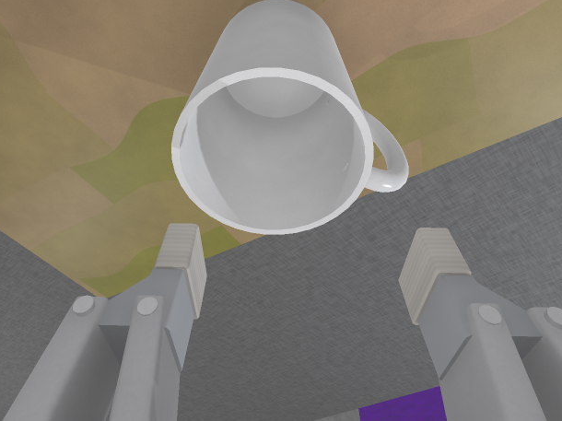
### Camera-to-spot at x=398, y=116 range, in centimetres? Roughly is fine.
Around 23 cm

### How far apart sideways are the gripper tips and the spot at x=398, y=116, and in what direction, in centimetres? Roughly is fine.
Right by 7 cm

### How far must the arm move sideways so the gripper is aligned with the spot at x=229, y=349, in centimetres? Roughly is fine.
Left by 6 cm

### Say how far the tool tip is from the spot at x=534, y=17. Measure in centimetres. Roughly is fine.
Around 20 cm

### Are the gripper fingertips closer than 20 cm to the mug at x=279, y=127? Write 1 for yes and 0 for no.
1

